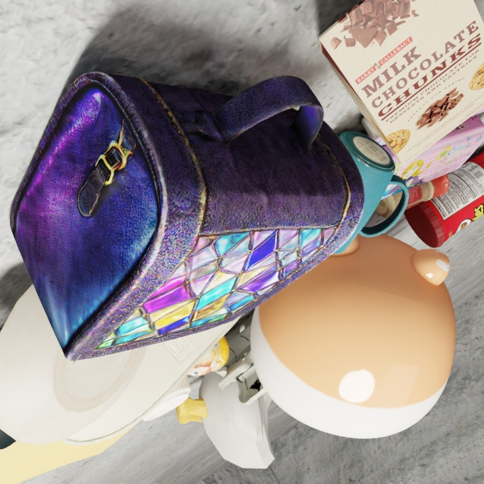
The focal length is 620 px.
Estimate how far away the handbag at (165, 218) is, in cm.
43.1
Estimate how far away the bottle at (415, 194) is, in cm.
81.2
